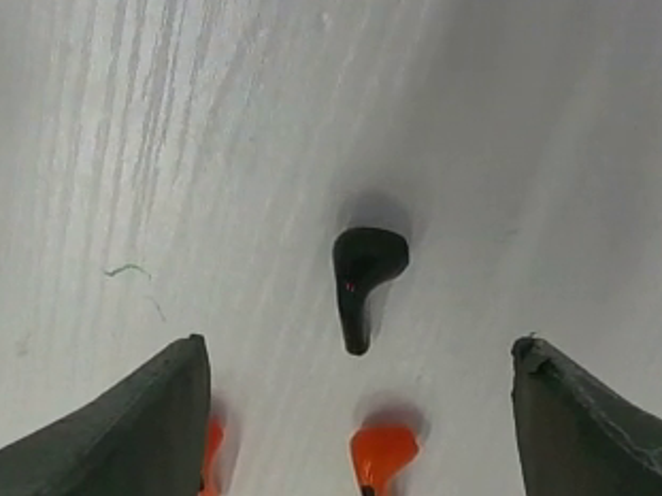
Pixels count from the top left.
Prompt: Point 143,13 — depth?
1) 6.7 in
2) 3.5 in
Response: 1

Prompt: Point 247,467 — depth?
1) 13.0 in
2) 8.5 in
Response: 2

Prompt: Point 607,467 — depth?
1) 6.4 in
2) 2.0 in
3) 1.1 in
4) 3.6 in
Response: 4

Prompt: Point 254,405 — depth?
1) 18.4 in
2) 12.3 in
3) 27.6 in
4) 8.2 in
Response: 4

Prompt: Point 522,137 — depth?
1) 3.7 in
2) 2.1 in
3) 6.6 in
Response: 3

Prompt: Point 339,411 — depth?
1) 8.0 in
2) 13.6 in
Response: 1

